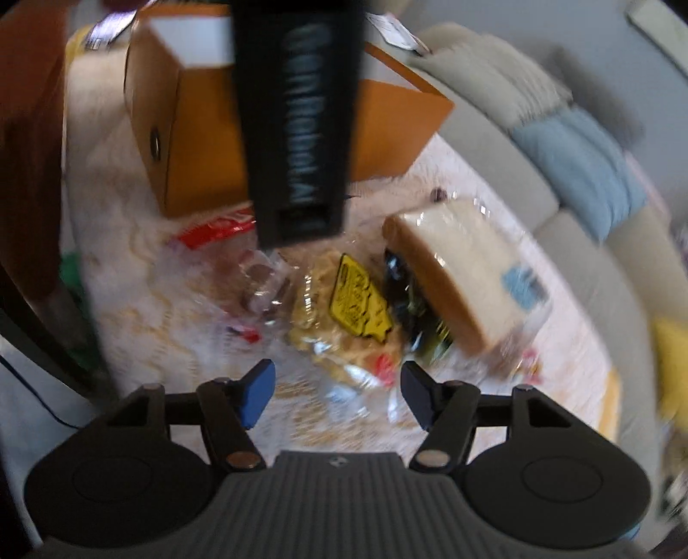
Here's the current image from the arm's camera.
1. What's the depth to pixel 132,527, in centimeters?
It's 3.3 centimeters away.
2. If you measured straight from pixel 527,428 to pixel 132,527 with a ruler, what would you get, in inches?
Just about 3.3 inches.
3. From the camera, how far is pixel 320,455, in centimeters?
Maybe 5.7 centimeters.
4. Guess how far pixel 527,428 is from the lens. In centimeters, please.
6.2 centimeters from the camera.
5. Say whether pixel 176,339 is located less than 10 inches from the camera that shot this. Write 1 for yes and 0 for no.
1
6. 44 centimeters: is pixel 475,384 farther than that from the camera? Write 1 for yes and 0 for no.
0
